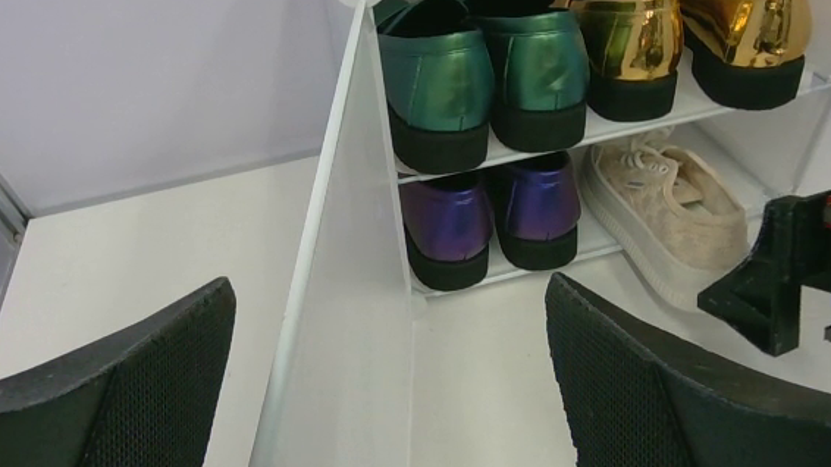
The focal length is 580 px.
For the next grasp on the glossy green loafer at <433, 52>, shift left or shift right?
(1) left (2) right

2

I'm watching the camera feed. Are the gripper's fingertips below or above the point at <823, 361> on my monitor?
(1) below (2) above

2

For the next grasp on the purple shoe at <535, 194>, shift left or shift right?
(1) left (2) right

2

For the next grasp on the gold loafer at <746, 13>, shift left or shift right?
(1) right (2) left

1

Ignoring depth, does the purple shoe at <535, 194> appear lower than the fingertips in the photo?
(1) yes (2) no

2

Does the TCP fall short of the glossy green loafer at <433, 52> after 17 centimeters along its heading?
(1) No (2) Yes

2

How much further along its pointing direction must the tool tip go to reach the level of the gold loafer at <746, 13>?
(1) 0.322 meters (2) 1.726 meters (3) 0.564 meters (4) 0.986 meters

1

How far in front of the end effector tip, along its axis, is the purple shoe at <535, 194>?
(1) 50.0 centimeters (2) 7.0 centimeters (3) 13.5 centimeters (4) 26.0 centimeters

4

